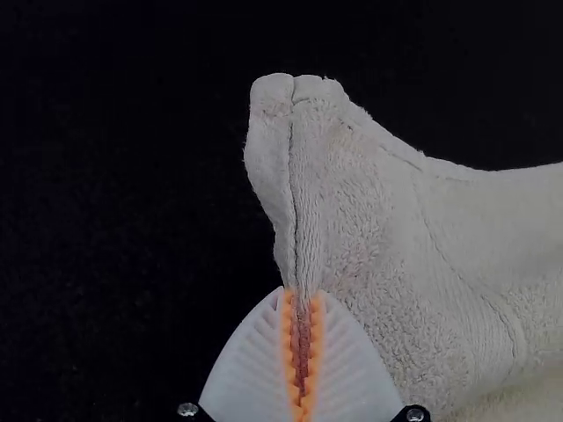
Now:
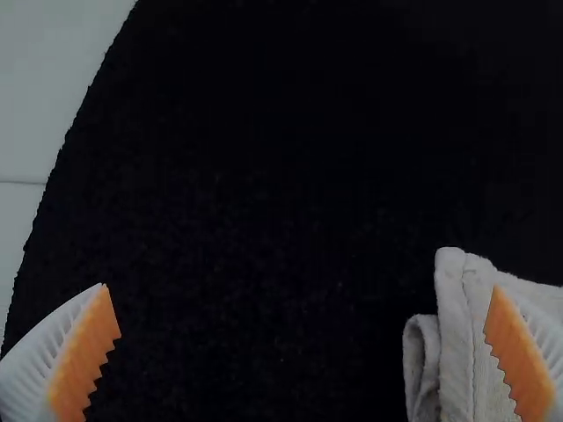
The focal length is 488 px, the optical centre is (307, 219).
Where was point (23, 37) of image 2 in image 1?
out of view
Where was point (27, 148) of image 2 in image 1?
out of view
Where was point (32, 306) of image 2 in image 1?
out of view
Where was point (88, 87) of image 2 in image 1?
out of view
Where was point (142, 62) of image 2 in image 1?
out of view
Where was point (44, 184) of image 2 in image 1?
out of view
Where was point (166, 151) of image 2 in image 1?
out of view
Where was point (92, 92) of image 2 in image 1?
out of view
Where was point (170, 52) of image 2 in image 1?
out of view
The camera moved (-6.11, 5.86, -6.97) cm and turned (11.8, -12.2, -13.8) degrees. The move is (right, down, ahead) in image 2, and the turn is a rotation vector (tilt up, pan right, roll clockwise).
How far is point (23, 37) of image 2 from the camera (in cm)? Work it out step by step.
Same point in image 1: out of view, so can't triangulate
Depth by eye ≈ 30.9 cm
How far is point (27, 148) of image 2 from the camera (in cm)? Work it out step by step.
Same point in image 1: out of view, so can't triangulate
Depth by eye ≈ 25.2 cm
